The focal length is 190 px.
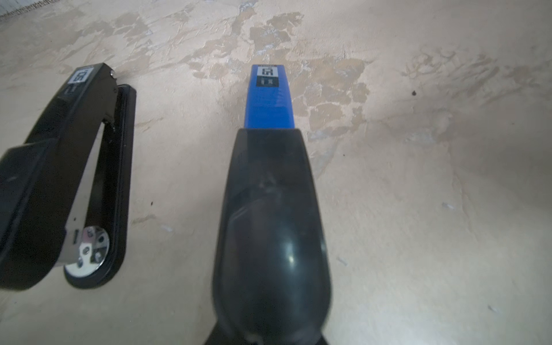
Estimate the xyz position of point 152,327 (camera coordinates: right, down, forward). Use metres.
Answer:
(-0.067, 0.090, 0.115)

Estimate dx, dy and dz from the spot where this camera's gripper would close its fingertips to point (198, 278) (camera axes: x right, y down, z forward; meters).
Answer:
(-0.041, 0.015, 0.028)

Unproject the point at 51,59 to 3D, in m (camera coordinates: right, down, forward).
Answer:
(-0.234, -0.109, 0.211)

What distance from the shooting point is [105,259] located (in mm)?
123

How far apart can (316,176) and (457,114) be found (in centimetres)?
12.0

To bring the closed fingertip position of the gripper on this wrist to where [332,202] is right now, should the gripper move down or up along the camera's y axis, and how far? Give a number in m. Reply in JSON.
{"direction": "up", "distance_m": 0.028}

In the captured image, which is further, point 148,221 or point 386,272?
point 148,221

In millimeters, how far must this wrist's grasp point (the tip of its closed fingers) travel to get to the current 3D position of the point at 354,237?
66

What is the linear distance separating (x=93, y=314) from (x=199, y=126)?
13.6 centimetres

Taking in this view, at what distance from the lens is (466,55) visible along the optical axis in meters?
0.17

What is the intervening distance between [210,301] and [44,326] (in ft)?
0.34

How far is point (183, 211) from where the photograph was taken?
13.8cm

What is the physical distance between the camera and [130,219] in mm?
140

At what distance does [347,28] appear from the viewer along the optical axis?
0.19 metres

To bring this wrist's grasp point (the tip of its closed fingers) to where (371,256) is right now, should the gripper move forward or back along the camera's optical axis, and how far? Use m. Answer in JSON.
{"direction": "forward", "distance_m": 0.024}

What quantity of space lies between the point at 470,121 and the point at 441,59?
5.9 cm

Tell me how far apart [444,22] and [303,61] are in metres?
0.14

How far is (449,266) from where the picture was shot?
11.4cm

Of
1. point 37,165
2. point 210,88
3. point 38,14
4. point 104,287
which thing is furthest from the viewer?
point 38,14

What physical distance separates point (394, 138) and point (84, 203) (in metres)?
0.21

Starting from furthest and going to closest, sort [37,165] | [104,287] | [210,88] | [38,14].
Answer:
[38,14] > [210,88] > [104,287] > [37,165]

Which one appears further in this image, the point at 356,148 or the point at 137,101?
the point at 137,101

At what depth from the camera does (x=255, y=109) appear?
0.298 feet

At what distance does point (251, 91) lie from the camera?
0.10m

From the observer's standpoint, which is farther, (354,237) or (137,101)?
(137,101)

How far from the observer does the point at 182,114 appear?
6.66 inches

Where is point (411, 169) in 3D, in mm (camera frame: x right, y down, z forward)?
(103, 2, 135)
